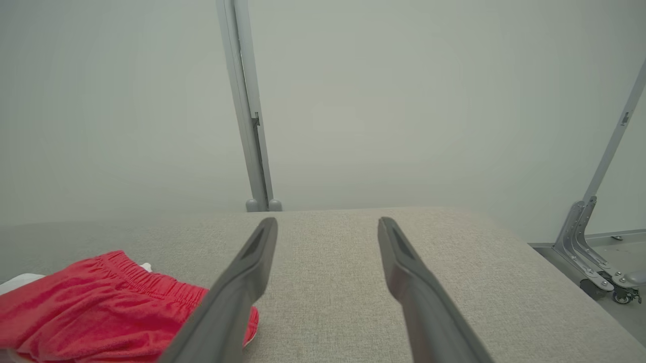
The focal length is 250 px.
<question>How far off is pixel 255,205 from the garment at 100,298 in cm? Digits only.</question>
<answer>65.3</answer>
<question>Measure how much further back pixel 255,205 is relative to the garment at 100,298. Measure in cm. Digits only.</question>
<answer>64.8</answer>
<question>What's the z-distance of pixel 368,56 from the camera in cm? Digits only.</question>
<answer>60.6</answer>
<question>Pixel 458,77 or pixel 589,195, farther from camera?</question>
<answer>pixel 589,195</answer>
<question>How far into the scene is pixel 347,63, counting from the camera in cm? Digits only.</question>
<answer>61.4</answer>
<question>Can you estimate how far pixel 368,56 is from pixel 347,63 in cm? Digits only.</question>
<answer>5.1</answer>
<question>Distance of pixel 522,73 from the lens in cm? Digits only.</question>
<answer>60.2</answer>
